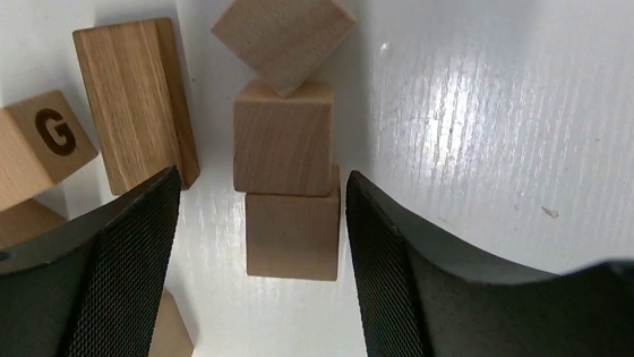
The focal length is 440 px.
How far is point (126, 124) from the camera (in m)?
0.151
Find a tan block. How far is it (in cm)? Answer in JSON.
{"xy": [283, 135], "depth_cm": 13.0}
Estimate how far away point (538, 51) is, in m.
0.143
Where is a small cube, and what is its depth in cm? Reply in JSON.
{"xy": [16, 152], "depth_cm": 14.3}
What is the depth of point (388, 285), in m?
0.091
